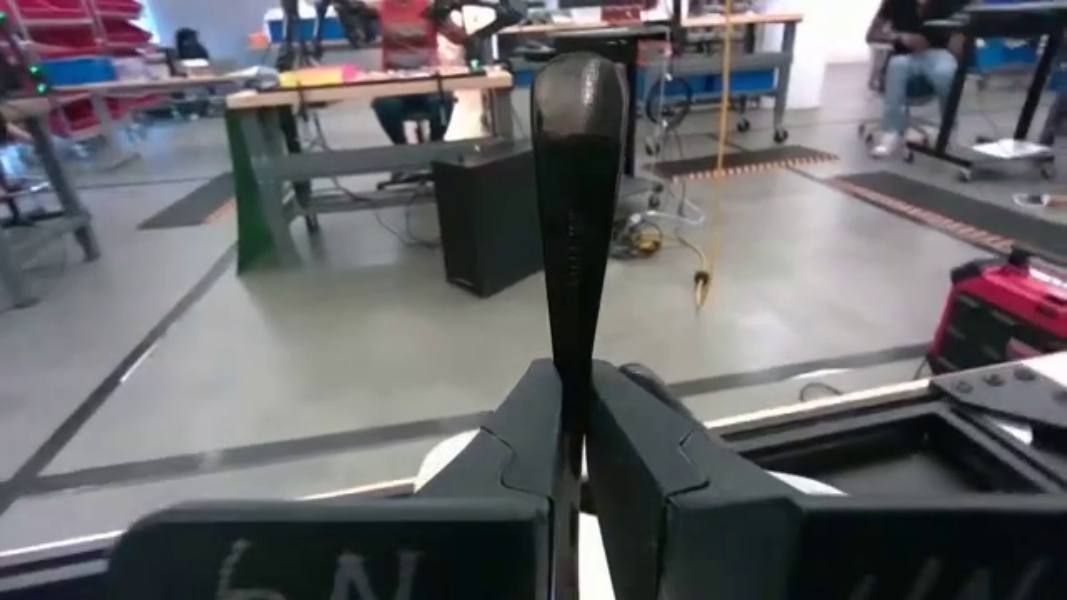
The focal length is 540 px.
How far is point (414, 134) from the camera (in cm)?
319.9
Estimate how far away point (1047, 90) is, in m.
3.417
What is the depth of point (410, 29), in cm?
306.0
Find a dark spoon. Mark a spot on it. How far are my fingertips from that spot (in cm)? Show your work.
Where the fingertips would meet: at (582, 387), depth: about 10.9 cm
Dark spoon: at (574, 217), depth: about 8.9 cm
Forward = object depth - fingertip depth = 8.9 - 10.9 = -2.0 cm
Right of the fingertips: about -0.3 cm
Down from the fingertips: about -3.1 cm
Straight-line distance = sqrt(forward^2 + right^2 + down^2) = sqrt((-2.0)^2 + (-0.3)^2 + (-3.1)^2) = 3.7 cm
